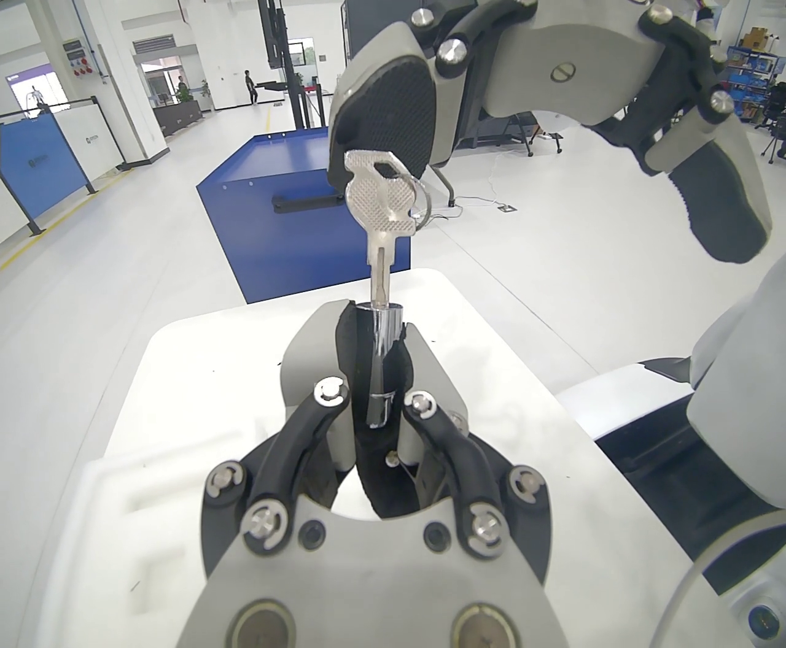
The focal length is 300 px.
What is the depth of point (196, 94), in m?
5.506
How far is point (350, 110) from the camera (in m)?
0.087
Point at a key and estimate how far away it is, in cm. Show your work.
Location: (381, 203)
Edge pixels: (379, 151), (382, 308)
Size in pixels = √((382 - 379)² + (308 - 151)²) = 157 px
Real size ≈ 5.5 cm
Depth = focal length · real size / size in pixels = 300 · 5.5 / 157 = 10.5 cm
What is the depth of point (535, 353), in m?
1.264
